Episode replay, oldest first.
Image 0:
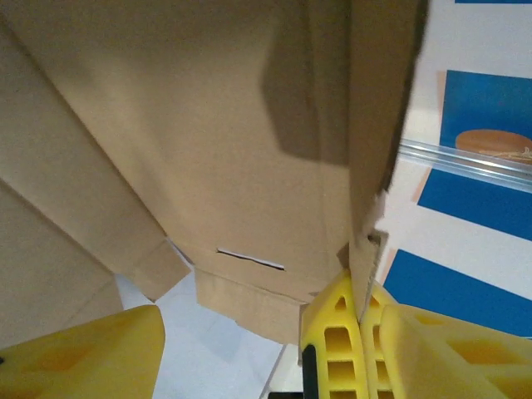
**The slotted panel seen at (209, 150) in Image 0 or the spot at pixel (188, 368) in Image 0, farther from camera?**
the spot at pixel (188, 368) in Image 0

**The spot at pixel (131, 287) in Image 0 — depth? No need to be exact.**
292 mm

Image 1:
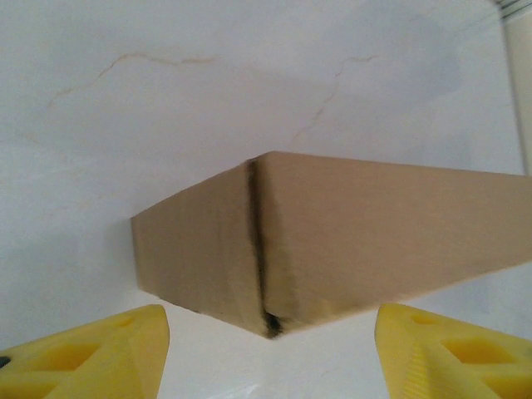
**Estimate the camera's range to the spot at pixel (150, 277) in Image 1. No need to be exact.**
190 mm

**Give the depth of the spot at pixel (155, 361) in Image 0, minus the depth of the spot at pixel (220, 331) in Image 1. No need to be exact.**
-160 mm

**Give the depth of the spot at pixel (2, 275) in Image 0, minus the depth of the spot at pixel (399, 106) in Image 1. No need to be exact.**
-213 mm

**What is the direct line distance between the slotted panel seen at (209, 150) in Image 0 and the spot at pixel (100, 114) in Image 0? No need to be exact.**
75 mm

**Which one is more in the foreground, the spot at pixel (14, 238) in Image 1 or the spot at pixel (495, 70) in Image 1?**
the spot at pixel (14, 238) in Image 1

